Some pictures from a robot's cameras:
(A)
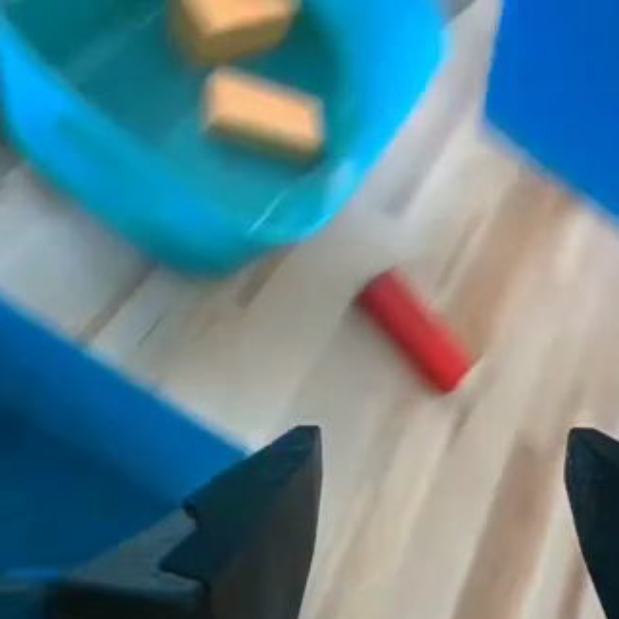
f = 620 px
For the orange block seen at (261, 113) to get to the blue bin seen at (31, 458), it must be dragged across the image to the left.
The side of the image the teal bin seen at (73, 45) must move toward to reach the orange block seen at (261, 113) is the right.
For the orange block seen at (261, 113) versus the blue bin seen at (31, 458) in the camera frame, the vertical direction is up.
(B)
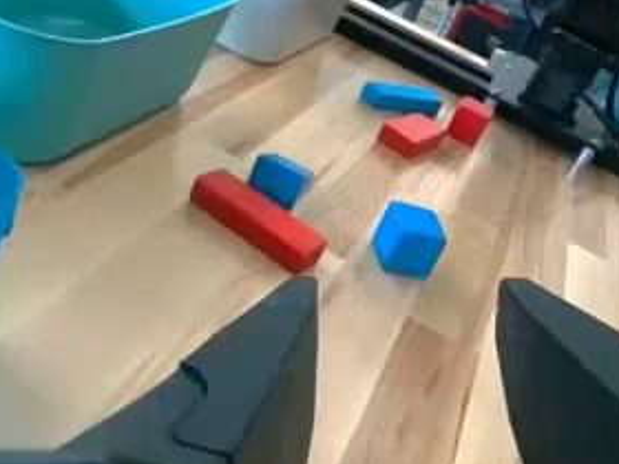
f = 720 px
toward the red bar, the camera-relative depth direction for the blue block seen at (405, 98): closer
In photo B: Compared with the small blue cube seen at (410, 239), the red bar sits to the left in the photo.
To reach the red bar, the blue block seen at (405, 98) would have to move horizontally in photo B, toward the left.
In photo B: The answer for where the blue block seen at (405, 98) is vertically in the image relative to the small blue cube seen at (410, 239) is up.
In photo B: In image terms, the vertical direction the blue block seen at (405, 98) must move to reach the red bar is down.
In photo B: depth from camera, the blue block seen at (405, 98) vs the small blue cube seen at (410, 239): farther
